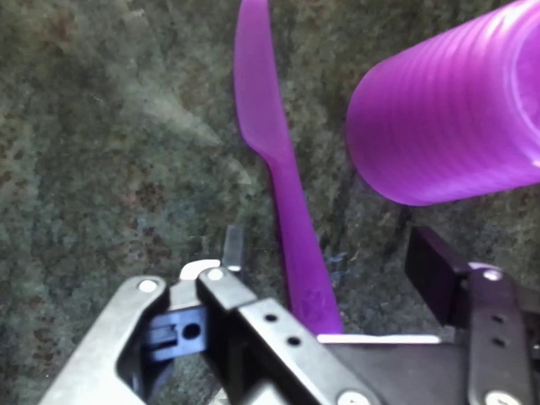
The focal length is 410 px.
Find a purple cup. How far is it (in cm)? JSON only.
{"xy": [477, 113], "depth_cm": 12.8}
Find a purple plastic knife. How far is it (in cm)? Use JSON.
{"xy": [260, 108], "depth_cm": 19.4}
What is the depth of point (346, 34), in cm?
20.1
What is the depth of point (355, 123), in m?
0.193
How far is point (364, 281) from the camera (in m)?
0.202
